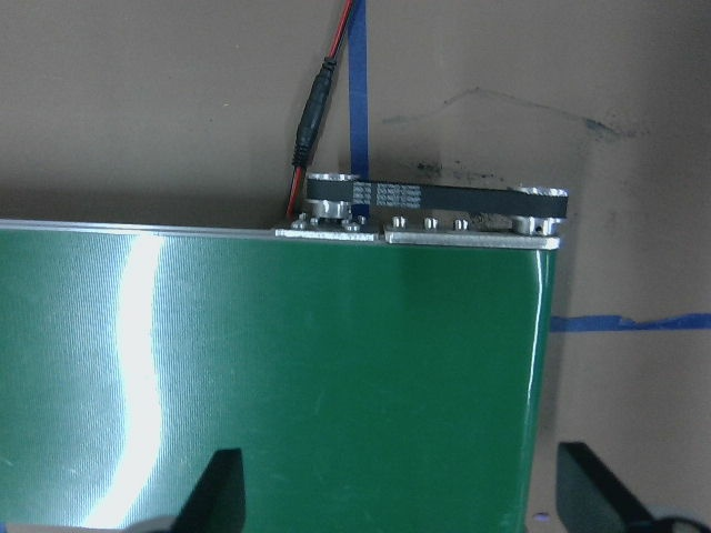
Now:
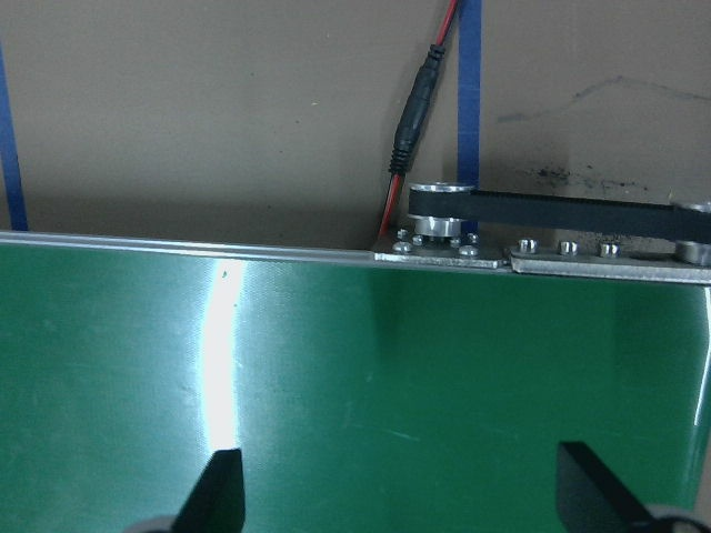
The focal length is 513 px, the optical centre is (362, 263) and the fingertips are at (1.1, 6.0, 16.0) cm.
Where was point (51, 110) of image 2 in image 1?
out of view
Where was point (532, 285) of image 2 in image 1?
[402, 254]
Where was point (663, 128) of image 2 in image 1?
[513, 130]
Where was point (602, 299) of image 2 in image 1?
[454, 263]
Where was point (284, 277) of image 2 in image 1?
[196, 251]
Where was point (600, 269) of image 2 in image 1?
[451, 239]
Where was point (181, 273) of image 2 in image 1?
[102, 250]
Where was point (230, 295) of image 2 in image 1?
[149, 269]
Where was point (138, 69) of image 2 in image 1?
[64, 71]
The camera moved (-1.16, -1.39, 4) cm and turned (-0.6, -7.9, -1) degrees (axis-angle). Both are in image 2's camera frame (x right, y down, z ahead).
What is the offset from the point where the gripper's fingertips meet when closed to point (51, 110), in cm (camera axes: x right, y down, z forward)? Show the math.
Same point in image 1: out of view, so can't triangulate
Depth: about 26.4 cm
Right of the camera = (x - centre x) * depth / focal length = (51 - 362) * 26.4 / 513 = -16.0 cm
Down from the camera = (y - centre y) * depth / focal length = (110 - 263) * 26.4 / 513 = -7.9 cm
Offset = (right, down, depth) - fingertips = (-16.0, -7.9, 26.4) - (1.1, 6.0, 16.0) = (-17.1, -13.9, 10.4) cm
Between the fingers? no
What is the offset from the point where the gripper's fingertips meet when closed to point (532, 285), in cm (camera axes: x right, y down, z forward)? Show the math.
Same point in image 1: (402, 254)
Lens distortion: small
Without the rotation = (402, 254) rotated by (0.6, 7.9, 1) degrees = (475, 250)
Disparity in x = 475 - 532 = -57 px
Pixels from centre = 475 - 362 = 113 px
Depth = (focal length * move right - pixels from centre * move ahead) / disparity = (513 * (-1.16) - 113 * 4) / (-57) = (-595.08 - 452) / (-57) = -1047.08 / (-57) = 18.4 cm
Right of the camera = (x - centre x) * depth / focal length = (532 - 362) * 18.4 / 513 = 6.1 cm
Down from the camera = (y - centre y) * depth / focal length = (285 - 263) * 18.4 / 513 = 0.8 cm
Offset = (right, down, depth) - fingertips = (6.1, 0.8, 18.4) - (1.1, 6.0, 16.0) = (5.0, -5.2, 2.4) cm
Between the fingers? no
